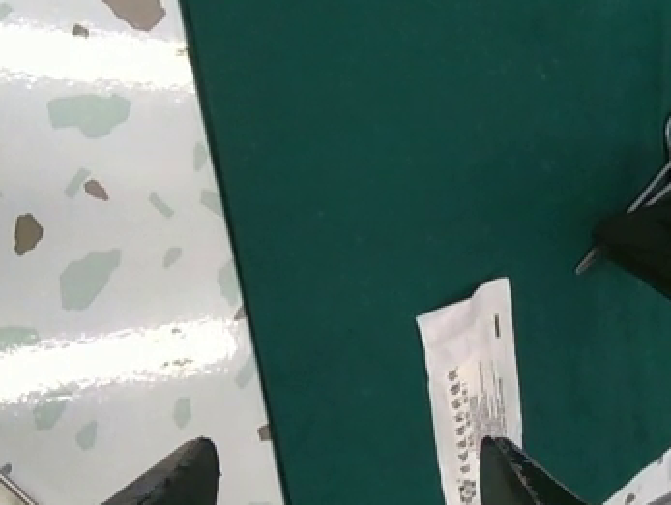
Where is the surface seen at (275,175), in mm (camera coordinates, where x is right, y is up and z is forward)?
(-22, 28, 289)

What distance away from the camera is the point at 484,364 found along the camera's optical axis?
1.218 ft

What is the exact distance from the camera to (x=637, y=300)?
46.0cm

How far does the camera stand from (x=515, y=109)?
36.9cm

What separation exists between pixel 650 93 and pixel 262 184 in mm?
275

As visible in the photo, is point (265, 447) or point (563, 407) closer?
point (265, 447)

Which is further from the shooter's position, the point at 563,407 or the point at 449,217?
the point at 563,407

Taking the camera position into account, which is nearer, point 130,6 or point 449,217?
point 130,6

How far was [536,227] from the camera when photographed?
1.278ft

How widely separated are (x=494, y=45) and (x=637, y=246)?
0.13 m

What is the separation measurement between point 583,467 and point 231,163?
11.86 inches

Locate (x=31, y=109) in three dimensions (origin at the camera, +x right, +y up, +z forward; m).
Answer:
(-0.090, 0.042, 0.236)

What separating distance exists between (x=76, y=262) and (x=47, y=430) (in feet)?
0.18

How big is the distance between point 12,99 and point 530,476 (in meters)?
0.19

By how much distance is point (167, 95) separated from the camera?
10.31 inches

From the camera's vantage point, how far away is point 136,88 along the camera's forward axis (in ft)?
0.84

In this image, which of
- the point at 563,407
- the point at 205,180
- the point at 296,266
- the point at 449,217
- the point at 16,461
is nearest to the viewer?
the point at 16,461

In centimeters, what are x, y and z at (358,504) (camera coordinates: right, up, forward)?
(1.0, -11.4, 33.3)

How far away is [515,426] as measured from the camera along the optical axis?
15.47 inches

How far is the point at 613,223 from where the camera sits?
413 mm

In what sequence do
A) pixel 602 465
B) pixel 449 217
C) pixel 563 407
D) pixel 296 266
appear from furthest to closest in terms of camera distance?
pixel 602 465 → pixel 563 407 → pixel 449 217 → pixel 296 266

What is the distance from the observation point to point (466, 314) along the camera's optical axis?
0.36m
